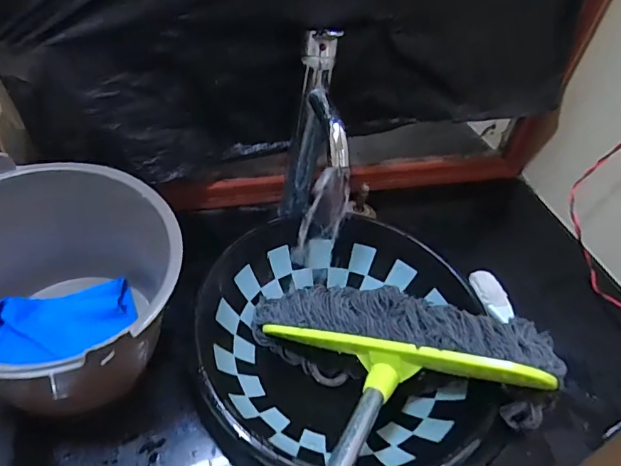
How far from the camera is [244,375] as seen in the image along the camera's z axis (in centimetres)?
66.9

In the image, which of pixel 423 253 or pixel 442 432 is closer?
pixel 442 432

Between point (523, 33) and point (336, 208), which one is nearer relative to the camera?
point (336, 208)

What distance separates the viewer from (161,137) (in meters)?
0.676

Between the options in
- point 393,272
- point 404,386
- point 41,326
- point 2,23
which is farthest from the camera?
point 393,272

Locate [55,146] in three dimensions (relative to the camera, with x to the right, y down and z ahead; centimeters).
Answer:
(-34.9, -11.8, 66.9)

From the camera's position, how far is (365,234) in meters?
0.795

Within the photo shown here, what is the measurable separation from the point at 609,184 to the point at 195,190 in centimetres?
65.6

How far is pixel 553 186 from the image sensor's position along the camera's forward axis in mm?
923

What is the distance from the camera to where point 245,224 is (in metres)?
0.819

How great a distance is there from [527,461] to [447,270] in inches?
10.45

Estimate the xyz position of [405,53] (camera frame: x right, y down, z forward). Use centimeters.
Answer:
(13.7, -26.1, 73.0)

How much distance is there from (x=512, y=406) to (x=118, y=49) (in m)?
0.652

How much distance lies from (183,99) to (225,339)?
1.070 feet

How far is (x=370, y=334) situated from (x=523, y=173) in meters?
0.559

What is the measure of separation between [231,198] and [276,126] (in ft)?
0.484

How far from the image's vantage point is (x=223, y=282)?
0.690 m

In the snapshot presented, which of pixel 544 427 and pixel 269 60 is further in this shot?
pixel 269 60

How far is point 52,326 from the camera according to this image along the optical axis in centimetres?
62.2

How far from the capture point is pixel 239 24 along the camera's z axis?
0.644 metres

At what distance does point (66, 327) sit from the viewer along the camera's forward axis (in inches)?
24.78

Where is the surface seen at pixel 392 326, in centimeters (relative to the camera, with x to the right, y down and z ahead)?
(9.9, 11.4, 60.4)

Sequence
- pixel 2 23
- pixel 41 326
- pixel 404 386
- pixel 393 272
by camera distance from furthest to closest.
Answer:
pixel 393 272 > pixel 404 386 > pixel 41 326 > pixel 2 23
